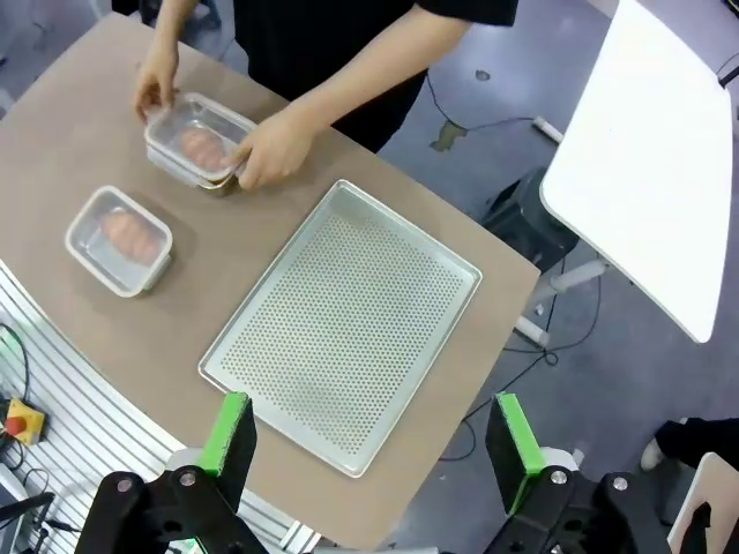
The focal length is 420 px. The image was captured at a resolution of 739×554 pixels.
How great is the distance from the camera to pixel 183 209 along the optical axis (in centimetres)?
67.0

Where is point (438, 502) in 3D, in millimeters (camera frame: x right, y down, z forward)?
(261, 842, 1454)

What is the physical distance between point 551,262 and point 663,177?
59.1 cm

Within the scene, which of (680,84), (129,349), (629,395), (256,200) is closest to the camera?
(129,349)

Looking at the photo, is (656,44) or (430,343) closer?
(430,343)

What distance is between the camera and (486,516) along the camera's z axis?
4.783 ft

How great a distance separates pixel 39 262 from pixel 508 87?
218.0 centimetres

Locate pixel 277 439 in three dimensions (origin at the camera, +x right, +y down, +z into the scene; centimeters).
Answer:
(-14.5, 24.1, 61.2)

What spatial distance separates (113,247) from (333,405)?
18.34 inches

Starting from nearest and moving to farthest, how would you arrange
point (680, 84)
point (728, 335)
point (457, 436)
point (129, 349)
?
1. point (129, 349)
2. point (680, 84)
3. point (457, 436)
4. point (728, 335)

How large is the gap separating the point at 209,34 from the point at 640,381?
2808mm

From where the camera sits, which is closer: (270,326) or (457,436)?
(270,326)

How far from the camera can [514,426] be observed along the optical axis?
0.357 ft

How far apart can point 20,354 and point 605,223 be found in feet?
4.327

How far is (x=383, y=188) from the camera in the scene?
734 millimetres

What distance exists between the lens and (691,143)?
93.5cm

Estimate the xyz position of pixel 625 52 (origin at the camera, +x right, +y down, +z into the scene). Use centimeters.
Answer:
(78.8, -72.1, 97.7)

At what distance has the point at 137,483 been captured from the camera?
8.4 centimetres

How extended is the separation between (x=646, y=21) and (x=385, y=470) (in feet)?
5.494

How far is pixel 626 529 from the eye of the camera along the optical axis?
68mm

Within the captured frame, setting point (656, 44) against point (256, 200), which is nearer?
point (256, 200)

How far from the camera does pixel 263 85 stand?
2.687ft

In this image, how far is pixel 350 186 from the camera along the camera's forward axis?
0.714 meters
